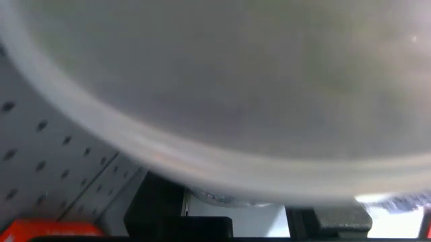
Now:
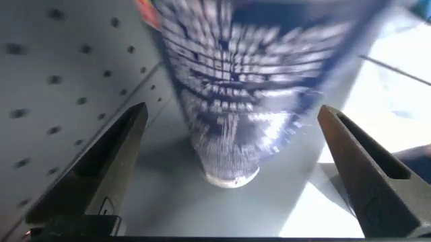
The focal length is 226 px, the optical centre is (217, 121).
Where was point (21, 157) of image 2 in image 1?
[84, 149]
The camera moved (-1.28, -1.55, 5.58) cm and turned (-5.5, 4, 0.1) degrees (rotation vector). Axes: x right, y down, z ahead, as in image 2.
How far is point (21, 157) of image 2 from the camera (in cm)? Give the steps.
Match in image 1: (84, 149)
Lens distortion: small
Corrected for the turn = (84, 149) rotated by (5.5, -4, -0.1) degrees = (63, 128)
Shift in x = 63 − 21 = 42 px
Pixels from centre = 63 − 217 = -154 px
Depth = (focal length × move right − pixels from centre × move ahead) / shift = (226 × (-1.28) − (-154) × 5.58) / 42 = (-289.28 − (-859.32)) / 42 = 570.04 / 42 = 13.6 cm
